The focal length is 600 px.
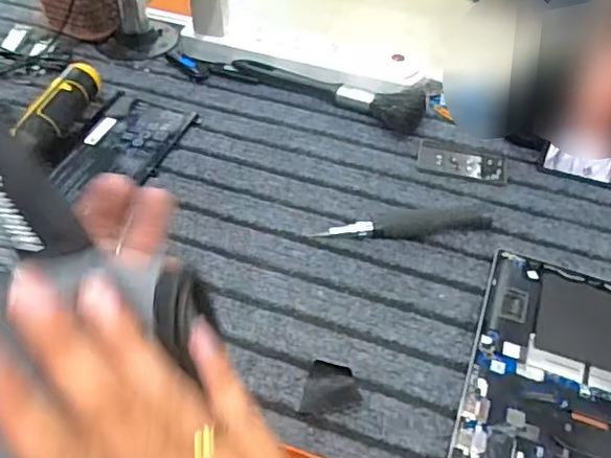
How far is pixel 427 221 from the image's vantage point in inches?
19.10

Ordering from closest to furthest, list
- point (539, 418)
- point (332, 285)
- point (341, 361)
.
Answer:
point (539, 418), point (341, 361), point (332, 285)

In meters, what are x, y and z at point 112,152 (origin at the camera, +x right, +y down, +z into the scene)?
(-0.173, -0.069, 0.541)

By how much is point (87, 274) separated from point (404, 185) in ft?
1.181

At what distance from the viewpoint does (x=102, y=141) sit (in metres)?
0.549

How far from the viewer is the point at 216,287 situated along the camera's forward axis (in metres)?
0.441

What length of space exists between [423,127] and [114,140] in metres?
0.296

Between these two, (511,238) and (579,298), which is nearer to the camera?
(579,298)

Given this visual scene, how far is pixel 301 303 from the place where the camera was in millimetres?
437

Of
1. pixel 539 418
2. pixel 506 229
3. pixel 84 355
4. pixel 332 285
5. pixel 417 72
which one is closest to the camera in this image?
pixel 84 355

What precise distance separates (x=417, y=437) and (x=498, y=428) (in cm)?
4.8

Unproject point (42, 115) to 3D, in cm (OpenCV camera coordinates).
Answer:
(-23.2, -10.0, 53.2)

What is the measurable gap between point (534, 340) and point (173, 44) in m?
0.501

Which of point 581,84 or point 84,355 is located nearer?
point 84,355

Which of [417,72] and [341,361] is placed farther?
[417,72]

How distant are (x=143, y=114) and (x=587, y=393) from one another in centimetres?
44.8

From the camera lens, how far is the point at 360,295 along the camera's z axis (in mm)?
443

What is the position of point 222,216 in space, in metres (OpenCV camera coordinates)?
(-0.069, -0.010, 0.498)

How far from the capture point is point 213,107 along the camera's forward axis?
60.7 centimetres

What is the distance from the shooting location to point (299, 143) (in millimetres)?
573

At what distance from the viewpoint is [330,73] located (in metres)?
0.628

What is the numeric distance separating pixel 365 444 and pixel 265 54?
17.13 inches

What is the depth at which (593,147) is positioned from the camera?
1.736 feet
